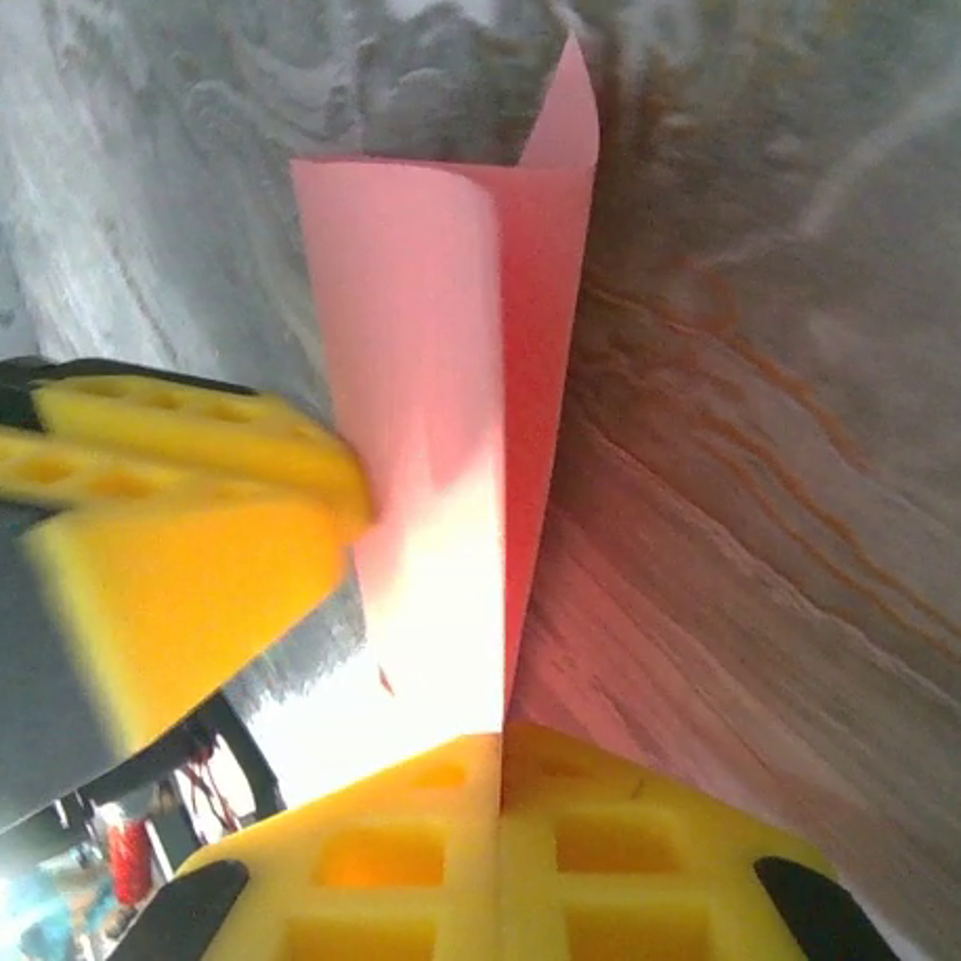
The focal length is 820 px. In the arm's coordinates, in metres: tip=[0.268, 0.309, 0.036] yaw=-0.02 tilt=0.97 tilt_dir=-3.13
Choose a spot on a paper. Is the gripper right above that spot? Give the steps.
Paper: pixel (443, 267)
Where the gripper would land: (639, 690)
Gap right in the image ≈ -0.028 m
Gap up in the image ≈ 0.050 m
Image right, in the arm's axes = (cos(yaw), sin(yaw)) = (cos(-0.02), sin(-0.02)) = (1.000, -0.020)
Image up, in the arm's axes = (-sin(yaw), cos(yaw)) = (0.020, 1.000)
Move = gap right * image right + gap up * image up = -0.028 * (1.000, -0.020) + 0.050 * (0.020, 1.000) = (-0.027, 0.051) m
Target = tip + move = (0.268, 0.309) + (-0.027, 0.051) = (0.241, 0.360) m
Length of the move = sqrt((-0.027)^2 + 0.051^2) = 0.058 m
Lined up (within 0.02 m)? 0.058 >= 0.02, so no
